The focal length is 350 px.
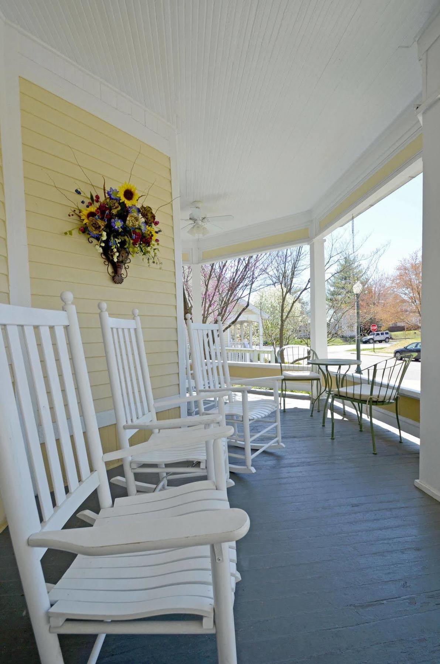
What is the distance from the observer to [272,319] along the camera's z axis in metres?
7.71

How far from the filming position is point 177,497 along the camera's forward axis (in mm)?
1168

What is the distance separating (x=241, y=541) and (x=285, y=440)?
1623mm

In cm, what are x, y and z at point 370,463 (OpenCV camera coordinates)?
(114, 100, 263)

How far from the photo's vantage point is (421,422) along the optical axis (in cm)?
217

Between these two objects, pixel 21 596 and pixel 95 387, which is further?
pixel 95 387

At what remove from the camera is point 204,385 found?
9.48 feet

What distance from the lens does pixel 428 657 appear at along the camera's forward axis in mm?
1102

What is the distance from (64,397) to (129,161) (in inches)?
77.5

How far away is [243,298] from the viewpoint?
322 inches

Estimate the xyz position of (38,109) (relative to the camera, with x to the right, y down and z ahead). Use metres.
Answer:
(-1.17, -1.44, 2.24)

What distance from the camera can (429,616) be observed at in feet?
4.09

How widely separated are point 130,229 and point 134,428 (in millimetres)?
1562

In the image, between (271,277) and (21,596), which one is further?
(271,277)

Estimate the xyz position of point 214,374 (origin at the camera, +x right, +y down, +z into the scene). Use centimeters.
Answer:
(-4, 36, 295)

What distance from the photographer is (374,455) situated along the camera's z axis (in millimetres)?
2793

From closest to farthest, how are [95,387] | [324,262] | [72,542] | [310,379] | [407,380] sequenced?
[72,542] < [95,387] < [407,380] < [310,379] < [324,262]

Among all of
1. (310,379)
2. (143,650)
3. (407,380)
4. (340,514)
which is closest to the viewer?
(143,650)

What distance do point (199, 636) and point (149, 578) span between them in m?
0.59

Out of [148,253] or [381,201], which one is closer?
[148,253]

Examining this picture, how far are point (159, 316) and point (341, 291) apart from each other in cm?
322

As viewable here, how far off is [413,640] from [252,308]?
713 centimetres

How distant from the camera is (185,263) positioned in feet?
23.1
